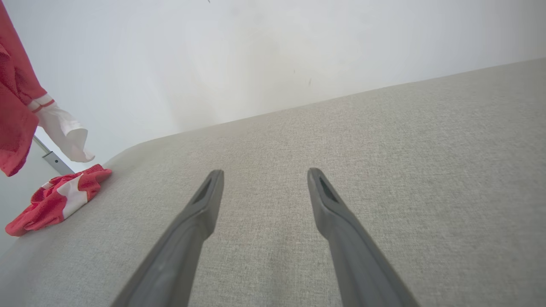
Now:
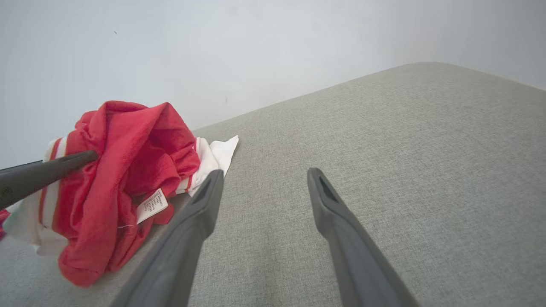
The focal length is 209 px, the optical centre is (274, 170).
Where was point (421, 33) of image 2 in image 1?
out of view
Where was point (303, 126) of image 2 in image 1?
[438, 120]
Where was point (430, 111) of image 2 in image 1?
out of view
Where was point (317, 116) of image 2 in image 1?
[455, 108]
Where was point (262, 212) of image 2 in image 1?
[402, 229]
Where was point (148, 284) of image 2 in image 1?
on the gripper
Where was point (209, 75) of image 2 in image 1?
[298, 53]
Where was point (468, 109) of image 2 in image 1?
out of view
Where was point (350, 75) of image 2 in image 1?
[471, 61]
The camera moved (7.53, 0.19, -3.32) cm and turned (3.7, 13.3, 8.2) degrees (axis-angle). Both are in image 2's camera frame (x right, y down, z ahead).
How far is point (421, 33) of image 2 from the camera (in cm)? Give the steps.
In image 1: out of view, so can't triangulate
Depth by eye ≈ 52.3 cm
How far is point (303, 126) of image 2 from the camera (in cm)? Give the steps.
In image 1: (438, 120)
Lens distortion: small
With the camera's turn undone = (438, 120) rotated by (-3.7, -13.3, -8.2) degrees = (363, 123)
Shift in x = 363 - 303 = 60 px
Pixels from centre = 363 - 274 = 89 px
Depth = (focal length * move right - pixels from centre * move ahead) / shift = (209 * 7.53 - 89 * (-3.32)) / 60 = (1573.77 - (-295.48)) / 60 = 1869.25 / 60 = 31.2 cm
